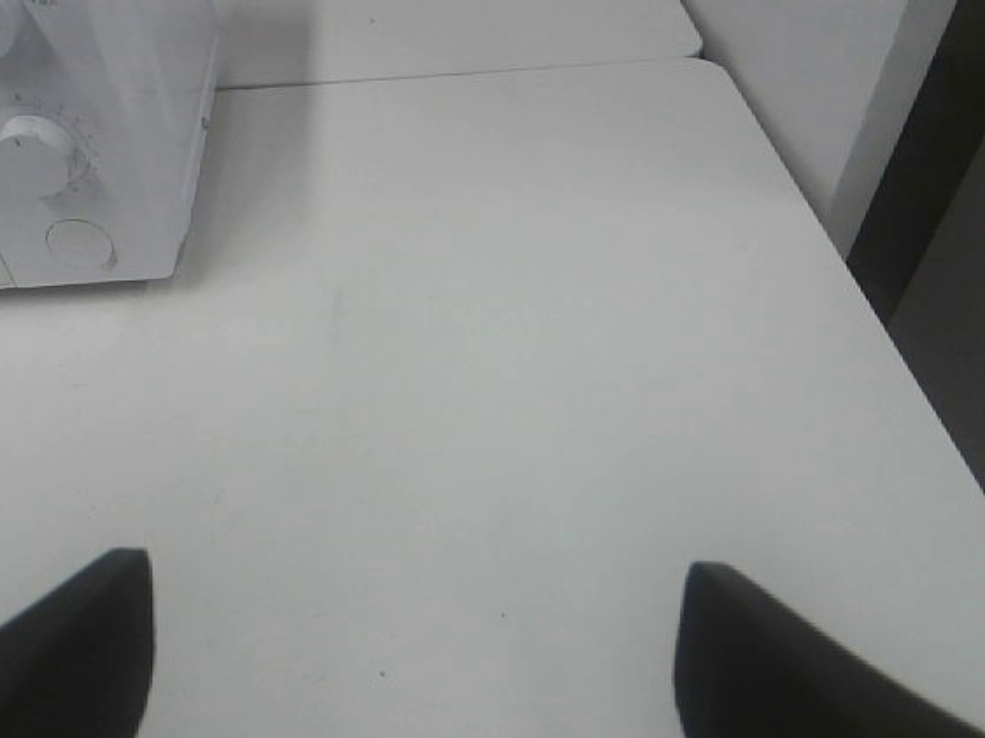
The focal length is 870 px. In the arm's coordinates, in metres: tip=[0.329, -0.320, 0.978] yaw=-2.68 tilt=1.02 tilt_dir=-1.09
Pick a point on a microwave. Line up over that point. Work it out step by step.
Microwave: pixel (37, 156)
Going straight down, the gripper lands: below the image
Error right in the image ≈ -0.190 m
Error up in the image ≈ 0.311 m
Image right, in the arm's axes = (cos(yaw), sin(yaw)) = (cos(-2.68), sin(-2.68)) = (-0.895, -0.445)
Image up, in the arm's axes = (-sin(yaw), cos(yaw)) = (0.445, -0.895)
Move = error right · image right + error up · image up = -0.190 · (-0.895, -0.445) + 0.311 · (0.445, -0.895) = (0.308, -0.194) m
Goal = tip + move = (0.329, -0.320) + (0.308, -0.194) = (0.637, -0.514) m
Distance to move = √(0.308² + (-0.194)²) = 0.364 m
Lined up to begin with (within 0.02 m)? 0.364 ≥ 0.02, so no
